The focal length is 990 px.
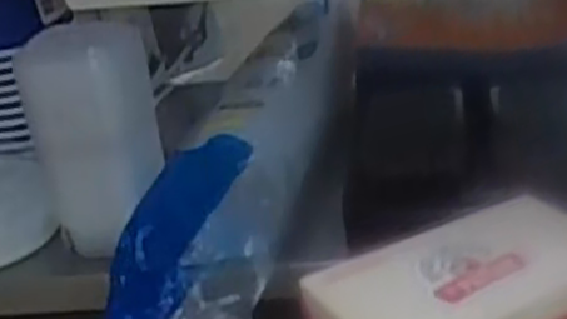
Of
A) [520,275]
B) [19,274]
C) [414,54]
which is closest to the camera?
[520,275]

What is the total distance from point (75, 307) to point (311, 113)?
0.759ft

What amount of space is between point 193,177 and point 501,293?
0.240m

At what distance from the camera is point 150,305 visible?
614 millimetres

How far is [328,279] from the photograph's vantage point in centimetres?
58.2

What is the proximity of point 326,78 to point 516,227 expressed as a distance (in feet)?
0.895

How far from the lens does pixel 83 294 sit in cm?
77.5

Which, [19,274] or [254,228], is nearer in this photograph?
[254,228]

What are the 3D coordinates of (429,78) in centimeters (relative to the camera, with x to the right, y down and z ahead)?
(12.3, -6.8, 82.6)

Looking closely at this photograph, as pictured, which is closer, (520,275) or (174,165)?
(520,275)

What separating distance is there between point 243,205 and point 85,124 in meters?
0.132

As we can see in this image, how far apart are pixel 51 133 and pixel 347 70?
0.830 feet

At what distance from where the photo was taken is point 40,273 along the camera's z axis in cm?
77.8

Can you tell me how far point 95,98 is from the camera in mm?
720

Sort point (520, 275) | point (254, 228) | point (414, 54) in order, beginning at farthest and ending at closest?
point (414, 54) → point (254, 228) → point (520, 275)

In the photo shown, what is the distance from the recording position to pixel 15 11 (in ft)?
2.720

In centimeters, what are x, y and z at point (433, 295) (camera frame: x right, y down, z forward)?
(8.5, 7.8, 56.2)

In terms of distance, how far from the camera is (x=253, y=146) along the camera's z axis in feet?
2.340

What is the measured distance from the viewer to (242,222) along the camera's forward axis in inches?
26.73

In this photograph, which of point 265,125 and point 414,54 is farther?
point 414,54

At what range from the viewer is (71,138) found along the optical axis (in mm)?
734

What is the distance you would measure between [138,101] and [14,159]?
15.3cm

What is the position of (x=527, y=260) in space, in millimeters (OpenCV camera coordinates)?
(144, 60, 578)
